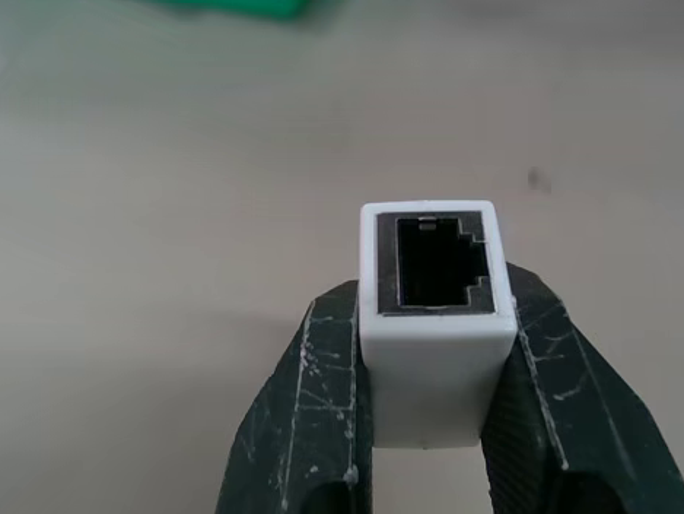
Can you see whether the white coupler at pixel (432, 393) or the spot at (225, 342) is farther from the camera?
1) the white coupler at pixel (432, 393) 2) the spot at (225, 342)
2)
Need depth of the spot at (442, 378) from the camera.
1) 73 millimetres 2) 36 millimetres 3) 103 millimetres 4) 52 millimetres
1)
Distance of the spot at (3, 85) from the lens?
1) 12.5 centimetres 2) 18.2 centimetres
2)
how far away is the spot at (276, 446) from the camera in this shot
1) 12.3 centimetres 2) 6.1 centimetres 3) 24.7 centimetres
2)
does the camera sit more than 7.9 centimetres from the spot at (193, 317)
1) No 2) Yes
2)
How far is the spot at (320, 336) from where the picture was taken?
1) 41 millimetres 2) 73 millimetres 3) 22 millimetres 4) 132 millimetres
2)
